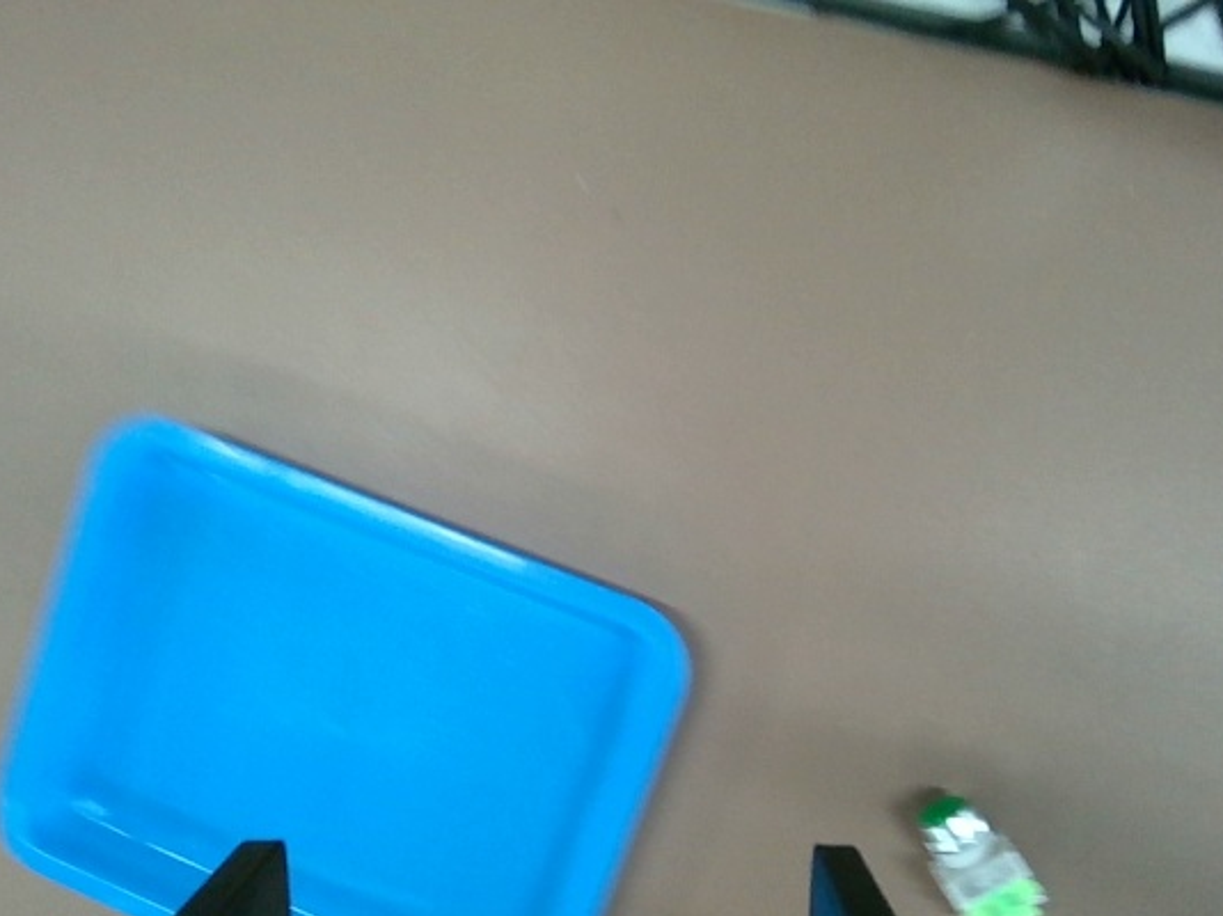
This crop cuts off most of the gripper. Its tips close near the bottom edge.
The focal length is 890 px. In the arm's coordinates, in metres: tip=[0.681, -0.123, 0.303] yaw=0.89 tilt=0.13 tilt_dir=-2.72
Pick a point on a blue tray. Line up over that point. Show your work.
Blue tray: pixel (285, 658)
Spot straight below the gripper: (650, 666)
Offset right in the picture ≈ -0.204 m
Offset up in the picture ≈ 0.001 m
Picture right, in the arm's axes = (cos(yaw), sin(yaw)) = (cos(0.89), sin(0.89)) = (0.629, 0.777)
Picture up, in the arm's axes = (-sin(yaw), cos(yaw)) = (-0.777, 0.629)
Move = offset right × picture right + offset up × picture up = -0.204 × (0.629, 0.777) + 0.001 × (-0.777, 0.629) = (-0.129, -0.158) m
Target = tip + move = (0.681, -0.123) + (-0.129, -0.158) = (0.552, -0.281) m
Length of the move = √((-0.129)² + (-0.158)²) = 0.204 m
Lined up already (within 0.02 m)? 0.204 ≥ 0.02, so no
